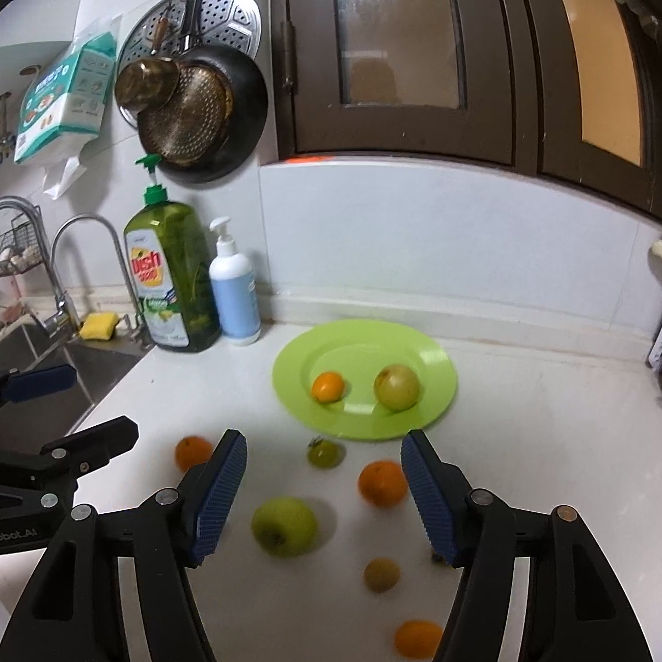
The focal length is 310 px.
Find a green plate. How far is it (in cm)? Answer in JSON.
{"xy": [354, 348], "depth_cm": 43.0}
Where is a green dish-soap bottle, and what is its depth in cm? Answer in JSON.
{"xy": [167, 253], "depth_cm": 35.6}
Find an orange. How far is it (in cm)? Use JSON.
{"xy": [383, 484], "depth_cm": 22.8}
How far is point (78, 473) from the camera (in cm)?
9.5
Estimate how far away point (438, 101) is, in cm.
33.5
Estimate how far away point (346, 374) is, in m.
0.387
